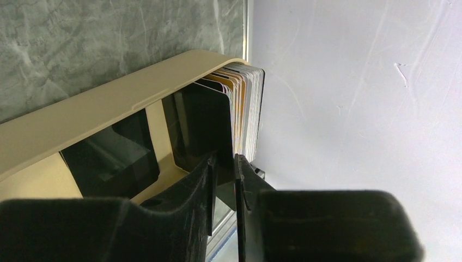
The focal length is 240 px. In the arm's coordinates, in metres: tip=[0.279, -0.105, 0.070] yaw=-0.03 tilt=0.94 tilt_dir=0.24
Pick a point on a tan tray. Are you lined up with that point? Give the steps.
Tan tray: at (36, 177)
Going straight down, the gripper lands at: (162, 124)
Offset right in the picture ≈ -0.079 m
Offset up in the picture ≈ 0.014 m (measured in the arm's xy plane; from this camera angle, the point appears below the landing spot)
Picture right, in the arm's axes = (cos(yaw), sin(yaw)) = (cos(-0.03), sin(-0.03)) = (1.000, -0.030)
Picture up, in the arm's axes = (-sin(yaw), cos(yaw)) = (0.030, 1.000)
Move = offset right * picture right + offset up * picture up = -0.079 * (1.000, -0.030) + 0.014 * (0.030, 1.000) = (-0.079, 0.016) m
Goal = tip + move = (0.279, -0.105) + (-0.079, 0.016) = (0.200, -0.089) m
Length of the move = sqrt((-0.079)^2 + 0.016^2) = 0.081 m
Lined up (within 0.02 m)? 0.081 >= 0.02, so no
